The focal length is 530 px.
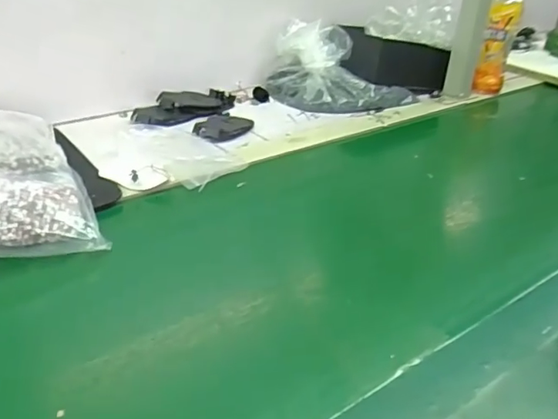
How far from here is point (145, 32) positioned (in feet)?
3.31

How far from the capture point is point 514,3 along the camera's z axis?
103.6 cm

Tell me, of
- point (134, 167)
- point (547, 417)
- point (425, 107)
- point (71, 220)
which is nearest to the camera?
point (547, 417)

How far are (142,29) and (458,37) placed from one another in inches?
23.79

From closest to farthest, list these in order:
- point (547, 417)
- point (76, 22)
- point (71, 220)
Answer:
point (547, 417) → point (71, 220) → point (76, 22)

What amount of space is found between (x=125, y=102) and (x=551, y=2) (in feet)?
4.21

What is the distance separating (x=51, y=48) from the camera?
934mm

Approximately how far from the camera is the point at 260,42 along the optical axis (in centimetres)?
108.0

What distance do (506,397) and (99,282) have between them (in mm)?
469

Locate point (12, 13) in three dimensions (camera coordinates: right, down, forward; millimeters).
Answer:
(-438, -322, 877)

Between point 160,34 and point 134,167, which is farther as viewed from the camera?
point 160,34

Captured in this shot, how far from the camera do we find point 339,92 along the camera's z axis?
3.239 feet

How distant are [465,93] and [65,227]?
81.4cm

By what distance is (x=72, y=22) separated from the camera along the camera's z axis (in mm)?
940

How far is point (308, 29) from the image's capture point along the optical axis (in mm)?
1036

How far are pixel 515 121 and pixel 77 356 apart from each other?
1.33 m

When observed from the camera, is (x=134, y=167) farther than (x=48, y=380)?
Yes

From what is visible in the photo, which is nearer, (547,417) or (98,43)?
(547,417)

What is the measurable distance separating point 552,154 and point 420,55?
655 mm

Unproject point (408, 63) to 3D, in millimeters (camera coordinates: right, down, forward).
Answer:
(250, -281, 1027)

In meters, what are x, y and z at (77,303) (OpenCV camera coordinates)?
(-0.241, 0.113, 0.638)

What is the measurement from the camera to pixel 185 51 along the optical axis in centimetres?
104.8

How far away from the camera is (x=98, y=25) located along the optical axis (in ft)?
3.16
